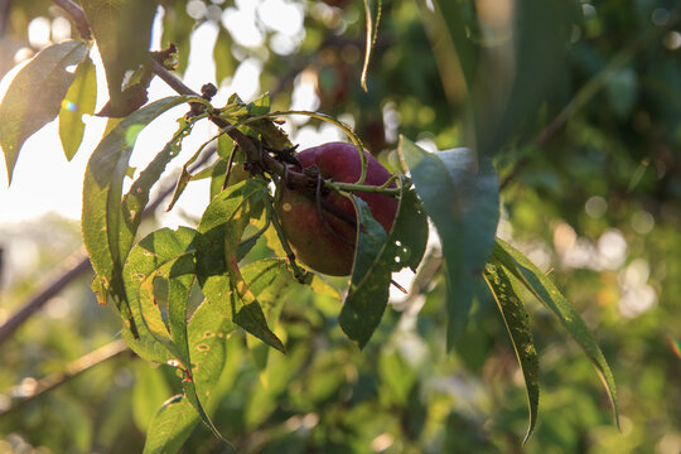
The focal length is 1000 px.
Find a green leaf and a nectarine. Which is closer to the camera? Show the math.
Green leaf: at (110, 204), depth ≈ 42.2 cm
Nectarine: at (339, 223), depth ≈ 50.1 cm
Compare the depths: 42.2 < 50.1
Answer: green leaf
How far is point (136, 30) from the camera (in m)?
0.423
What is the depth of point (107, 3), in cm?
44.1
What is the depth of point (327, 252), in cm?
50.7
